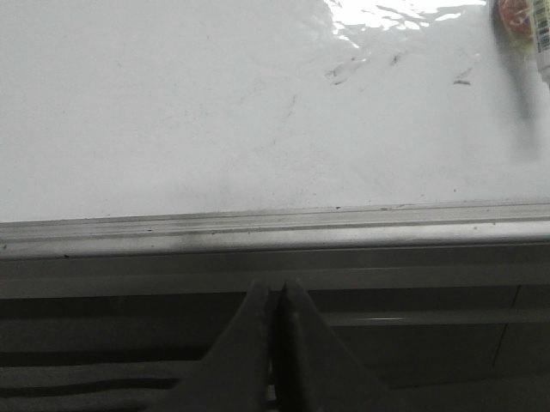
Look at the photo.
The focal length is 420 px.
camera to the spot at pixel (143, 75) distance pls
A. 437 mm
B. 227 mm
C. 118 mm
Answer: B.
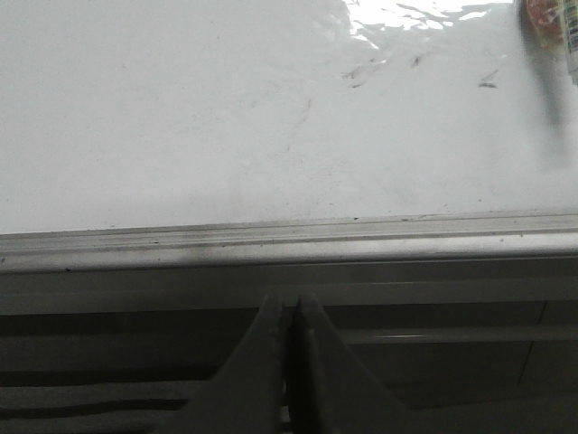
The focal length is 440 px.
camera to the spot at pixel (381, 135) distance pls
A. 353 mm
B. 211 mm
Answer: B.
